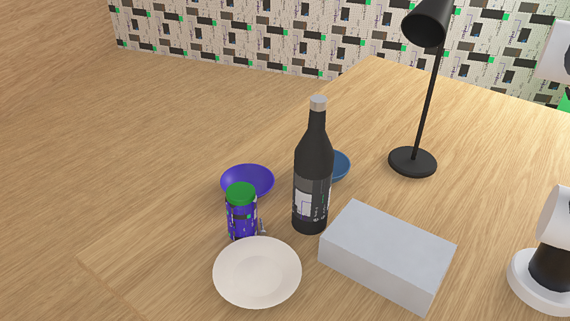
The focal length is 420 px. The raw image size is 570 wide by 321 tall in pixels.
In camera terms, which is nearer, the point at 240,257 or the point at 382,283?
the point at 382,283

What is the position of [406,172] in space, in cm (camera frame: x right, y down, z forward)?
(29.5, 3.0, 101.9)

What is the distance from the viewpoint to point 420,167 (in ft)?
3.39

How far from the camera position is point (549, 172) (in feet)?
3.46

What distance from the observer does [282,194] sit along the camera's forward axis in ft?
3.18

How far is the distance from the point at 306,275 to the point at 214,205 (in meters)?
0.27

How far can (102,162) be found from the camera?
248.5cm

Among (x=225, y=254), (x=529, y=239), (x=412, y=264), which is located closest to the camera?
(x=412, y=264)

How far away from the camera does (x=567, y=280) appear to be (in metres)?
0.71

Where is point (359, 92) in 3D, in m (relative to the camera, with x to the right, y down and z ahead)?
(0.240, -0.220, 1.363)

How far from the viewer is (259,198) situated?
0.96 metres

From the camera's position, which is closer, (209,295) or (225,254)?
(209,295)

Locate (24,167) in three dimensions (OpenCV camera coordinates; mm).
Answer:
(-1508, 42, 2434)

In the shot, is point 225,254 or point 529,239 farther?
point 529,239

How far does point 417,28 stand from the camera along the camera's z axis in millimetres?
756

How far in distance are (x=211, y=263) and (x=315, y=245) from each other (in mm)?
209

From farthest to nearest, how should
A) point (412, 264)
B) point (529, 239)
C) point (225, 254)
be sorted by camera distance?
1. point (529, 239)
2. point (225, 254)
3. point (412, 264)

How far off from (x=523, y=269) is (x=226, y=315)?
54.5 cm

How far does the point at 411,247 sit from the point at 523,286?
0.21 meters

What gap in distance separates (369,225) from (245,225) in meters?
0.24

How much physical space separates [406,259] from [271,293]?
0.25m

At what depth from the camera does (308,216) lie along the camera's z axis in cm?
84.0

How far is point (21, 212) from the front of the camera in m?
2.15
